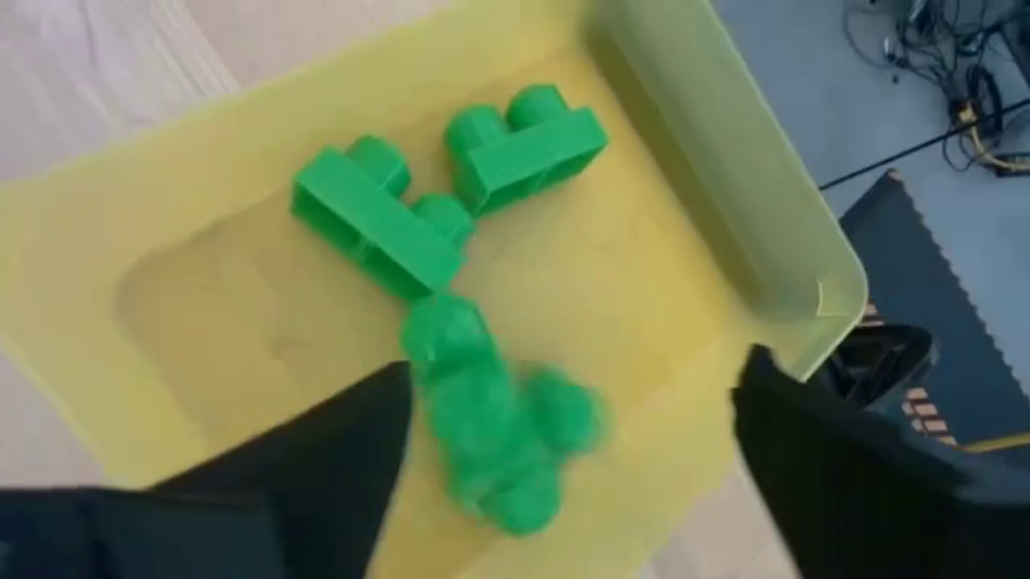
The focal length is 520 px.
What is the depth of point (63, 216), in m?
0.167
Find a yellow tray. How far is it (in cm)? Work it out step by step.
Pixel: (190, 319)
Endpoints: (105, 465), (810, 182)
Size in the image = √((810 − 105)² + (465 − 182)²) = 760 px
Physical size ≈ 27.9 cm
Distance from the camera = focal length × physical size / size in the image = 520 × 27.9 / 760 = 19.1 cm
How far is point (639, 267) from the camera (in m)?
0.248
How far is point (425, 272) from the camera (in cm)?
17.6
